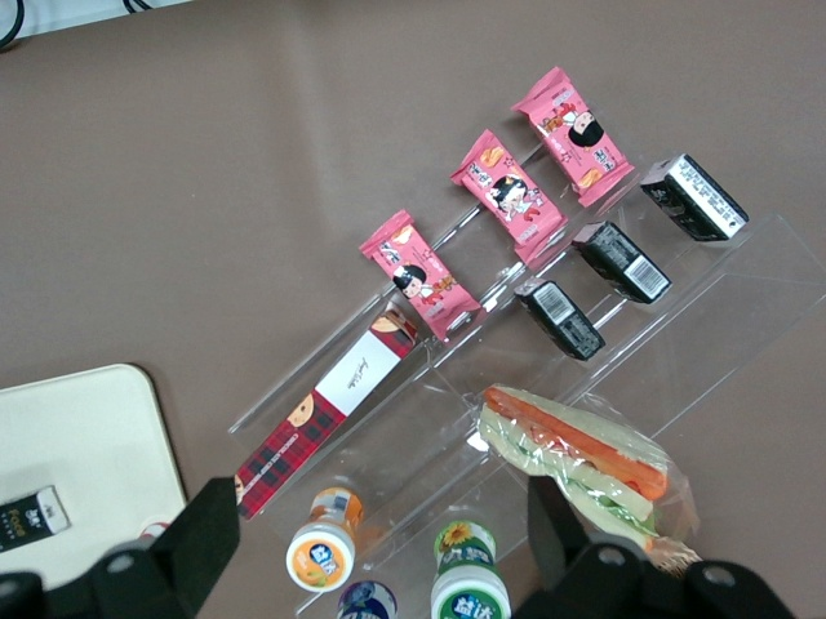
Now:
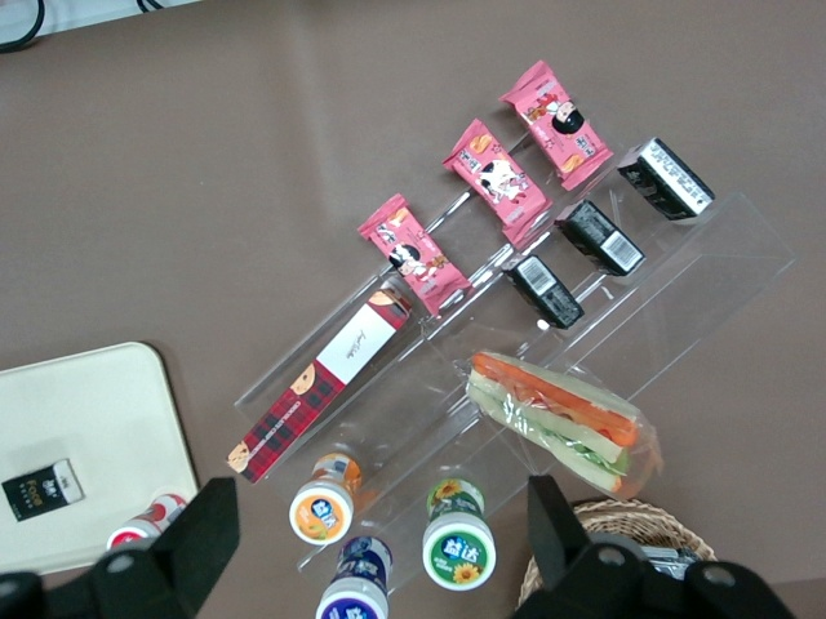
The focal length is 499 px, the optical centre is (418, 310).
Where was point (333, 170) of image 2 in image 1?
[333, 183]
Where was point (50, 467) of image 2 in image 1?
[34, 495]
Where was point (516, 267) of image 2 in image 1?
[532, 294]
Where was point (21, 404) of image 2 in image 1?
[3, 428]
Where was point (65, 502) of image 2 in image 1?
[49, 532]
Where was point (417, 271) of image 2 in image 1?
[423, 293]
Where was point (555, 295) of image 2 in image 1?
[574, 325]
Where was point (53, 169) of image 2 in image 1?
[35, 180]
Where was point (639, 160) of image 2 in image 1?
[667, 178]
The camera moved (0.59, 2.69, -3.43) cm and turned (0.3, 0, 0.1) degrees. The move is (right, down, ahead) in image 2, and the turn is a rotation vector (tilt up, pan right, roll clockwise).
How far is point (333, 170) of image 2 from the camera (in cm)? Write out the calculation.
Same point in image 1: (333, 183)
Lens distortion: small
Corrected for the turn = (333, 183) rotated by (-0.3, 0, -0.1) degrees = (333, 186)
Disparity in y = 186 - 170 = 16 px
Pixels from centre = 186 - 310 = -124 px
Depth = (focal length * move down - pixels from centre * move ahead) / disparity = (499 * 2.69 - (-124) * (-3.43)) / 16 = (1342.31 - 425.32) / 16 = 916.99 / 16 = 57.3 cm
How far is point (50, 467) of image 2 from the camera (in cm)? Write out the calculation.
Same point in image 1: (34, 495)
Lens distortion: small
Corrected for the turn = (34, 495) rotated by (-0.3, 0, -0.1) degrees = (34, 499)
Disparity in y = 499 - 467 = 32 px
Pixels from centre = 499 - 310 = 189 px
Depth = (focal length * move down - pixels from centre * move ahead) / disparity = (499 * 2.69 - 189 * (-3.43)) / 32 = (1342.31 - (-648.27)) / 32 = 1990.58 / 32 = 62.2 cm
